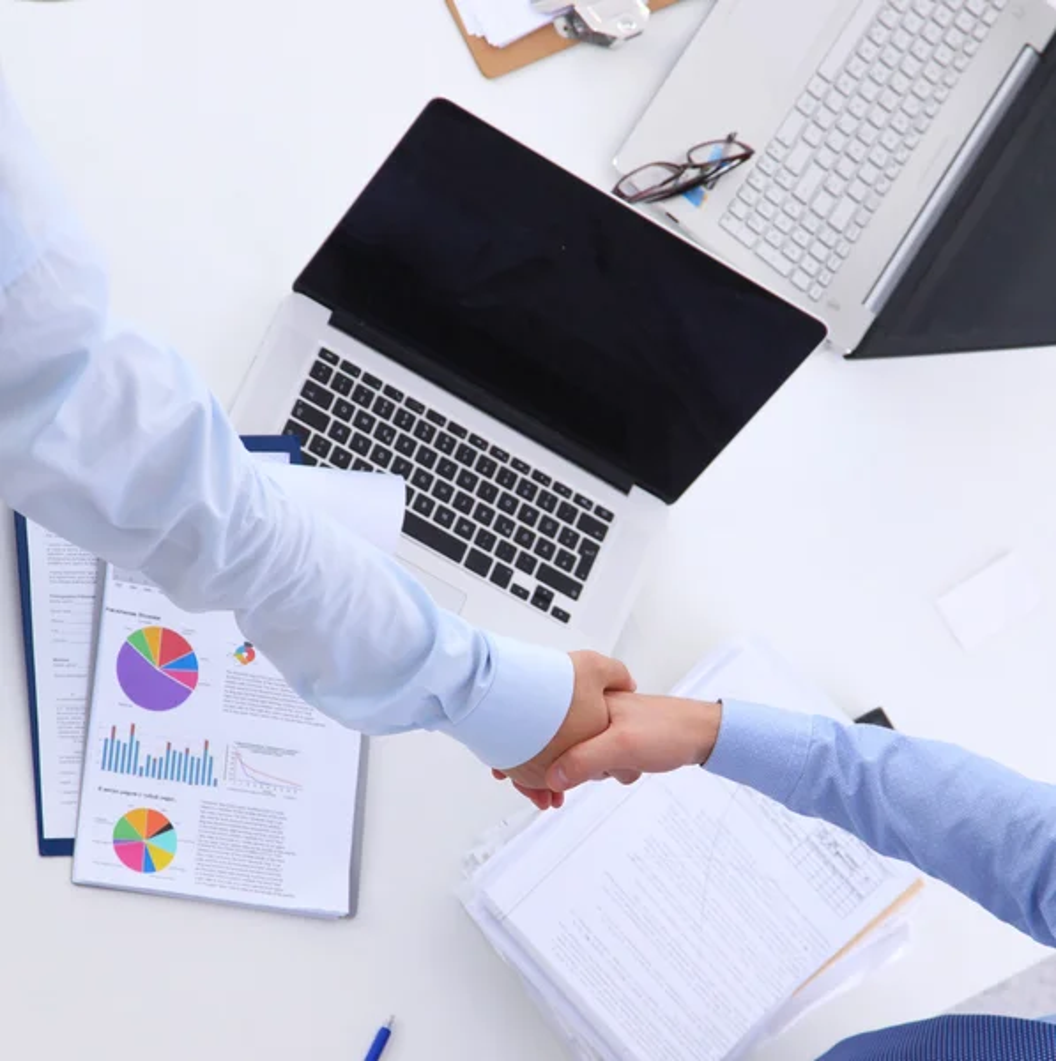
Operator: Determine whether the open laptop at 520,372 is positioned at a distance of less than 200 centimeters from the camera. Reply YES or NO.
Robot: YES
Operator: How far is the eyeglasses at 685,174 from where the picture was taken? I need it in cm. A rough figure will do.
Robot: Roughly 148 centimeters.
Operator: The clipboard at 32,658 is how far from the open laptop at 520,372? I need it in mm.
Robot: Roughly 430 millimeters in a straight line.
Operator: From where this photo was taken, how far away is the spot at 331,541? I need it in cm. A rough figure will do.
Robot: The spot at 331,541 sits about 120 centimeters away.
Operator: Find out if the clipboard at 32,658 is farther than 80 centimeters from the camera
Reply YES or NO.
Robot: YES
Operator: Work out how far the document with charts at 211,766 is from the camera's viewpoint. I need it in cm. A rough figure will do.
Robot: Around 136 centimeters.
